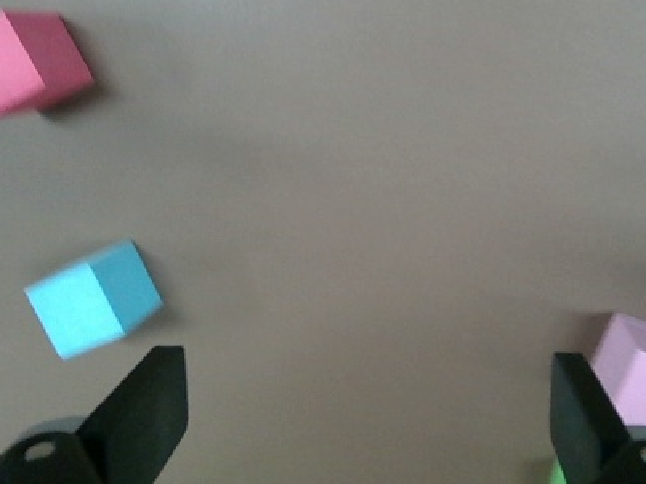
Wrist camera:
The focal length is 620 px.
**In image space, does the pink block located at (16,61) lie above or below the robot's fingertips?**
above

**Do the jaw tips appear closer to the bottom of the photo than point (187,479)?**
no

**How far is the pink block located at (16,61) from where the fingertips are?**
16.0in

